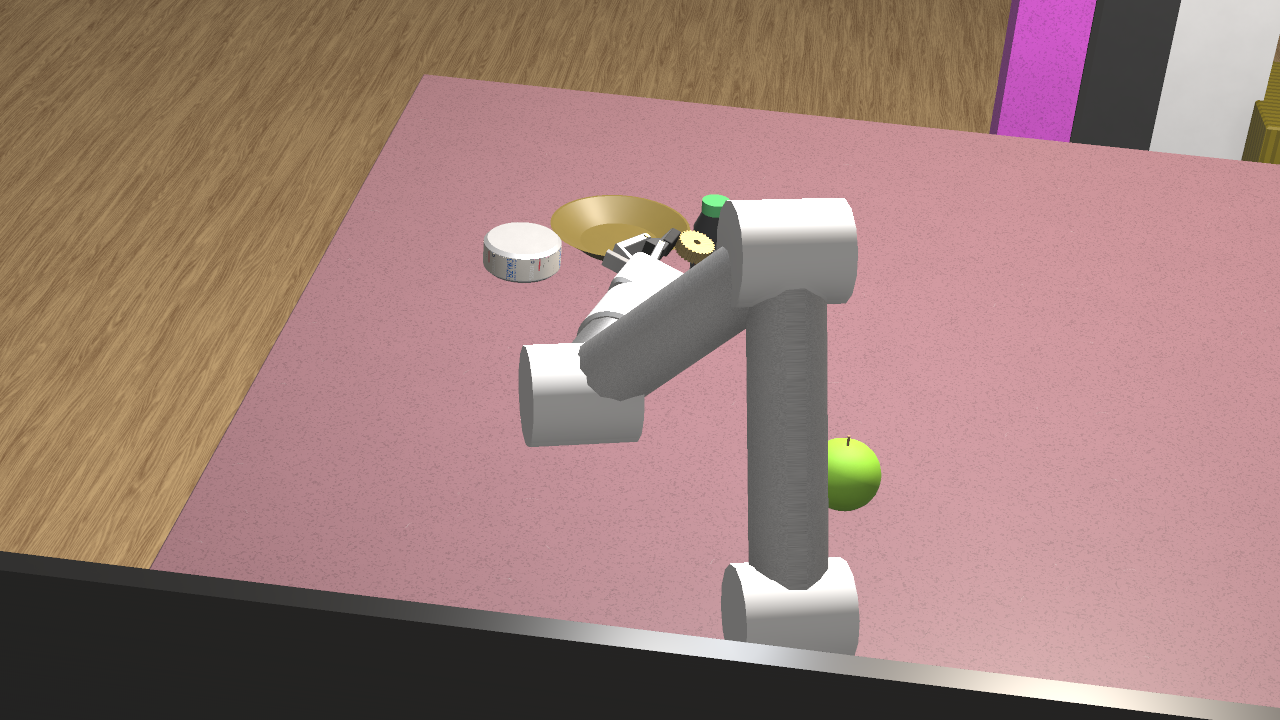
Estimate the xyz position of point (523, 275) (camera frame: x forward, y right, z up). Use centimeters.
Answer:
(212.7, -12.5, 9.1)

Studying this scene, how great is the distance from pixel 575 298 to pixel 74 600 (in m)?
0.91

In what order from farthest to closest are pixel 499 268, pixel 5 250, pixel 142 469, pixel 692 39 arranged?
pixel 692 39 > pixel 5 250 > pixel 142 469 > pixel 499 268

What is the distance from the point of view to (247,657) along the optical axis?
1292mm

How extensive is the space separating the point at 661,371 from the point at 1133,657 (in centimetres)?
48.3

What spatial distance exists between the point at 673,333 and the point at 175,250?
2.58m

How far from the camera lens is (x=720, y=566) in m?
1.71

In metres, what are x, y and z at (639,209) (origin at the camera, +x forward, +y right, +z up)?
(2.277, -0.001, 0.174)

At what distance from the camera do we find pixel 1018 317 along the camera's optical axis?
84.41 inches

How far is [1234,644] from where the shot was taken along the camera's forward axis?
1666mm

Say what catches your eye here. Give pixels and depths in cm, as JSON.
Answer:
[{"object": "gear", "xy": [694, 246], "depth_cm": 174.3}]

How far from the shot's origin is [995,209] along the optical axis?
2377 mm

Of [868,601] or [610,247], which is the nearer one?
[868,601]

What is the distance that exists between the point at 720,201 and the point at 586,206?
0.723 feet

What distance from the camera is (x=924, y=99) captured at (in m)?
4.80

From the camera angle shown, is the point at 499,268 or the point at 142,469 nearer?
the point at 499,268

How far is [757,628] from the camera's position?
1.45m

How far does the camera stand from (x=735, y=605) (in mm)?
1481
